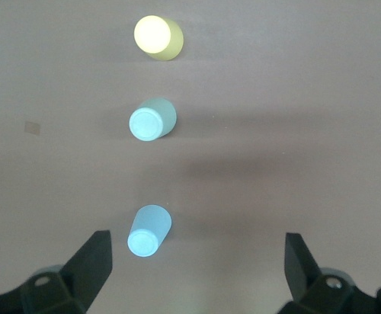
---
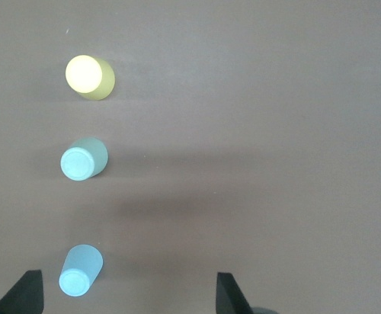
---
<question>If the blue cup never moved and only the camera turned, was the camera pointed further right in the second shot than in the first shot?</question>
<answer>yes</answer>
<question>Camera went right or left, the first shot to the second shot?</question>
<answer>right</answer>
